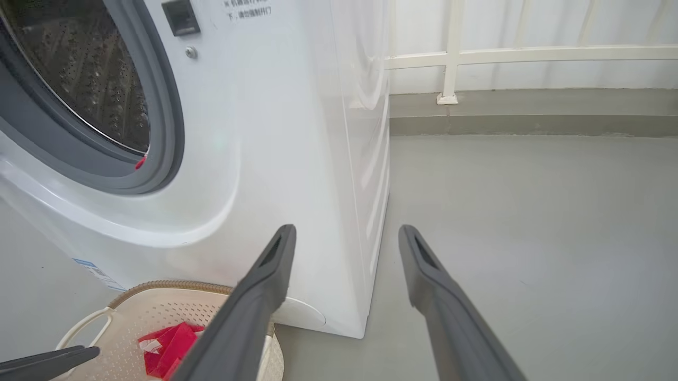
* **camera range to the spot at (189, 209):** 31 centimetres.
* **the spot at (166, 361) camera depth:** 42 centimetres.
* **the spot at (544, 104) depth (from camera):** 90 centimetres.
